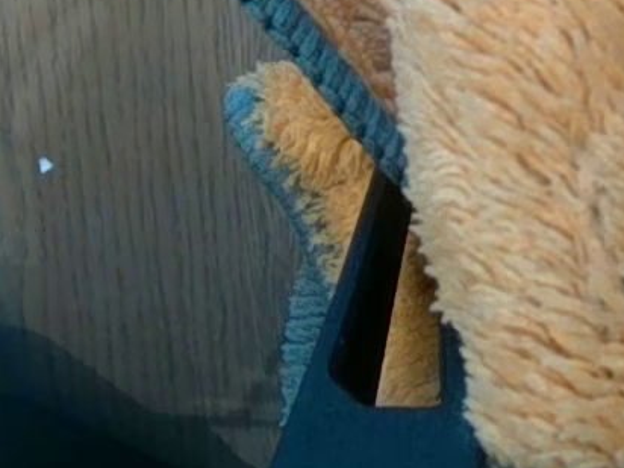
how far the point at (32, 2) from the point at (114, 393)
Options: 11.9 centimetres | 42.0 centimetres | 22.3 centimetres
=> 22.3 centimetres
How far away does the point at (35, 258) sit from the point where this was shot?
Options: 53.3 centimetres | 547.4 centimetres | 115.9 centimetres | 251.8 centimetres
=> 53.3 centimetres
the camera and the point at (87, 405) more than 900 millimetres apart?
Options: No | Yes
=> No
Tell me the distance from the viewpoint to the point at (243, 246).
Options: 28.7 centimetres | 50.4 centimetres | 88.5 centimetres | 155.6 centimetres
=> 50.4 centimetres
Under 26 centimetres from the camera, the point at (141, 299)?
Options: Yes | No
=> No
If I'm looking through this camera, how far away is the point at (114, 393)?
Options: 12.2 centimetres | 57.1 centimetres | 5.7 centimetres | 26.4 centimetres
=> 57.1 centimetres
